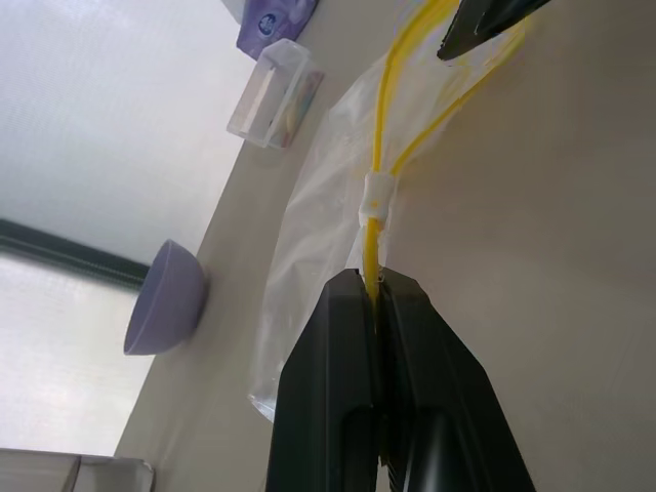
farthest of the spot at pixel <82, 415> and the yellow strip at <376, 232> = spot at pixel <82, 415>
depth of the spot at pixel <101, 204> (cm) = 70.7
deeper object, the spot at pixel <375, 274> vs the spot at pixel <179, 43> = spot at pixel <179, 43>
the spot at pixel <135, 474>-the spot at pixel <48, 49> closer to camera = spot at pixel <135, 474>
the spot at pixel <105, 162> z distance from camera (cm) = 69.3
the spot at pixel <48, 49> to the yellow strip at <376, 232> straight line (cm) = 73.6
